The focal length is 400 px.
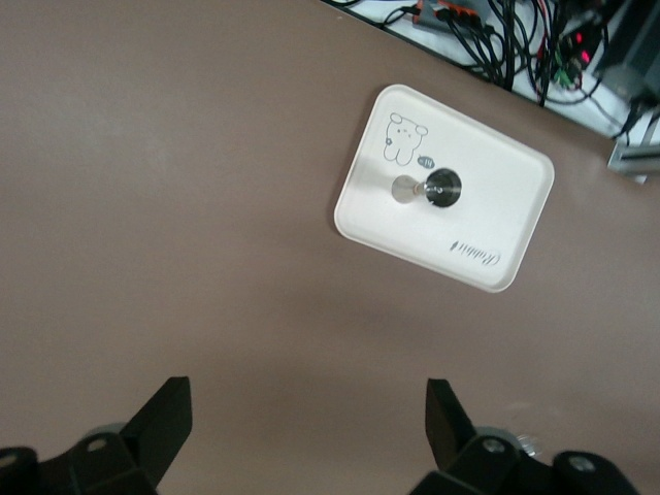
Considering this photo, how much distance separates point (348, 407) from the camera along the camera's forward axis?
0.607 metres

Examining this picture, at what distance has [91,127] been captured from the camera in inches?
18.68

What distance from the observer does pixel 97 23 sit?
45.9 centimetres

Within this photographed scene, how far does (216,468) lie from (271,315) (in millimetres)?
243

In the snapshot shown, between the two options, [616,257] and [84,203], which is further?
[616,257]

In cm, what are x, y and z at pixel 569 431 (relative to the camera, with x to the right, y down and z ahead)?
(42.5, 32.3, 71.2)

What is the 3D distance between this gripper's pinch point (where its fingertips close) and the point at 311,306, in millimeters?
406

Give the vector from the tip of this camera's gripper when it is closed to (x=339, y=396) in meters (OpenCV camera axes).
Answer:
(0.020, 0.156, 0.437)

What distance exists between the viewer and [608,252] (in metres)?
0.668

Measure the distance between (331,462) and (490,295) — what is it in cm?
36.0

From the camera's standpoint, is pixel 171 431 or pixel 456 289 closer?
pixel 171 431

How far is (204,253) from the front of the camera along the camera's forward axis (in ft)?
1.727

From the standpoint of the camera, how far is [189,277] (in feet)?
1.729

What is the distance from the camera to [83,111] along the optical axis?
470 millimetres

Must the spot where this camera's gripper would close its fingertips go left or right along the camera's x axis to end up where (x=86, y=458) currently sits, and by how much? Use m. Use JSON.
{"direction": "left", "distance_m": 0.052}

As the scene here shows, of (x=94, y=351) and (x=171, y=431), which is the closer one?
(x=171, y=431)

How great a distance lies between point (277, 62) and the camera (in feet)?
1.668

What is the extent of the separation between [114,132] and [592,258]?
0.737 m

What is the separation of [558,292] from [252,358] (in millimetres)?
504

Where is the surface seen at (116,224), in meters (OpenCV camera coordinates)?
(-0.272, -0.035, 0.497)

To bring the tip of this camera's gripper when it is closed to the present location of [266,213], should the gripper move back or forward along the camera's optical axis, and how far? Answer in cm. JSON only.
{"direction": "forward", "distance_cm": 37.1}

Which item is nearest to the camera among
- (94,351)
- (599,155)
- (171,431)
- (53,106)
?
(171,431)

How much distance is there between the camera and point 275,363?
572mm

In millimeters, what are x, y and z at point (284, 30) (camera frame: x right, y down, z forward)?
(-62, -281, 504)

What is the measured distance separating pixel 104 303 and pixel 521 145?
2.046 feet

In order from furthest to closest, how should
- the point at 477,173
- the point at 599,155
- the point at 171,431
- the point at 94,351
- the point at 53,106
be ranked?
the point at 599,155
the point at 477,173
the point at 94,351
the point at 53,106
the point at 171,431

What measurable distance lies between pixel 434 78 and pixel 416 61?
0.036m
